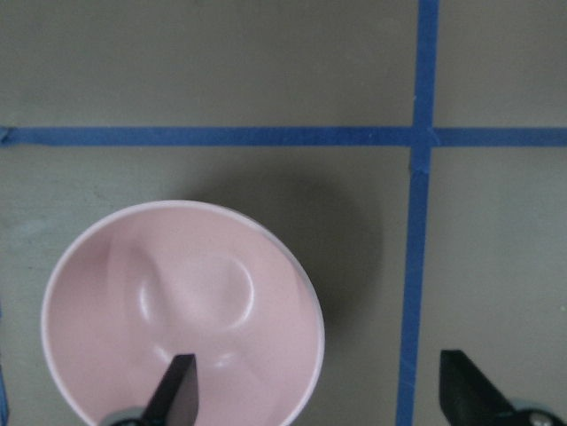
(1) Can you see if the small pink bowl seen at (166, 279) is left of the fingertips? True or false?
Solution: True
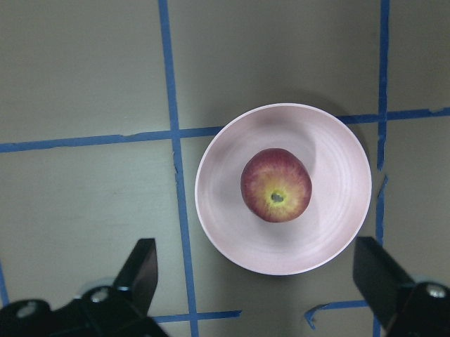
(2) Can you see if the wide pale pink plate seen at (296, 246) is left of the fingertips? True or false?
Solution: False
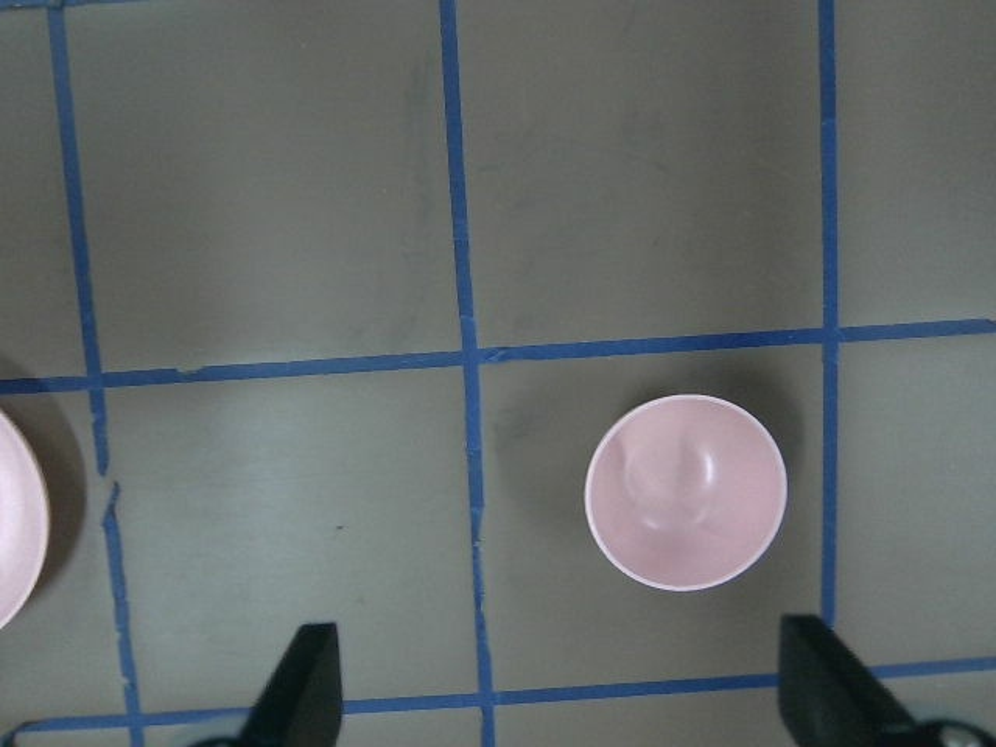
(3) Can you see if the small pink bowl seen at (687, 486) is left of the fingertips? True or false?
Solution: False
